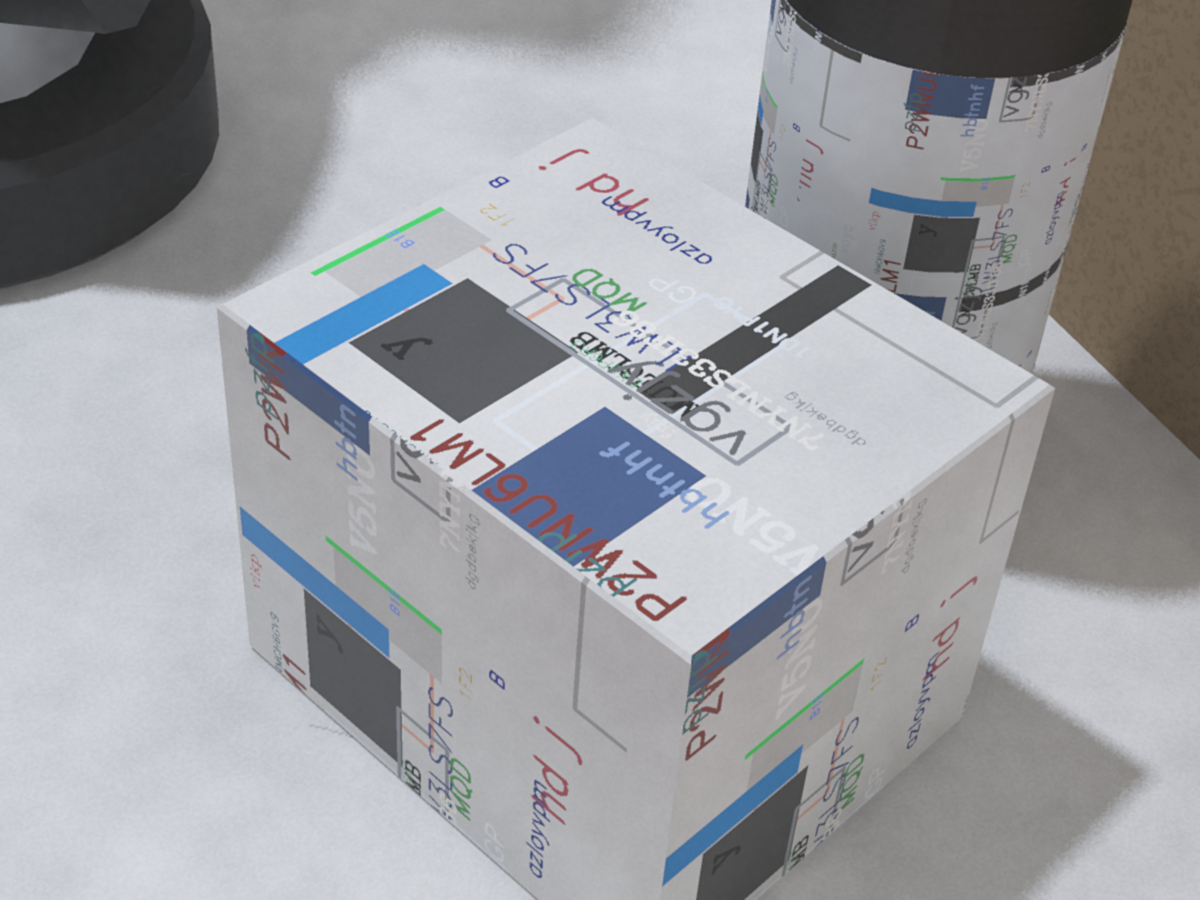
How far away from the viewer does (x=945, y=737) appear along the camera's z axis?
38.4 cm

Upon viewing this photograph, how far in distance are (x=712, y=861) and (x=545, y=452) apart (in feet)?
0.251

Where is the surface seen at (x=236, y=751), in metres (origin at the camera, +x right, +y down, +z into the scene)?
(-0.070, 0.058, 0.372)

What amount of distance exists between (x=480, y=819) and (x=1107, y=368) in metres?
0.210

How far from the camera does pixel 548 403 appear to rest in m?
0.318

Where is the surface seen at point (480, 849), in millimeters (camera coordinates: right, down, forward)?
(-22, 74, 358)

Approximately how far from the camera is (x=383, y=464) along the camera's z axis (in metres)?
0.316

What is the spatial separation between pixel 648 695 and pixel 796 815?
0.067 metres

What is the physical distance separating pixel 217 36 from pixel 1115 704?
1.080 ft

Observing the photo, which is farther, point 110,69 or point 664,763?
point 110,69

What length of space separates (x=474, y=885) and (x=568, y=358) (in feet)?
0.328

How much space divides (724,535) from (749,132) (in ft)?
0.886

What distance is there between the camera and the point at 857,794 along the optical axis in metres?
0.364

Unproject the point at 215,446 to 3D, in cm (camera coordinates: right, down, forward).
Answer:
(-8.7, -0.1, 43.6)

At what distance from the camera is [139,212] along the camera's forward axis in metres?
0.483

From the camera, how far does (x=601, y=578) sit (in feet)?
0.946

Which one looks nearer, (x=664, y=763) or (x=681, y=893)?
(x=664, y=763)

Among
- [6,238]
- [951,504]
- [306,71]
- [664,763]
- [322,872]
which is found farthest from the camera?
[306,71]

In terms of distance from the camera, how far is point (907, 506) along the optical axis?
0.307 m

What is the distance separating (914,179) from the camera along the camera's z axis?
0.360m

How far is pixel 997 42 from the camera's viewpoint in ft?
1.117

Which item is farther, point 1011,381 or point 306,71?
point 306,71

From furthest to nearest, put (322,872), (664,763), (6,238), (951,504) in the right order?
(6,238) > (322,872) > (951,504) > (664,763)
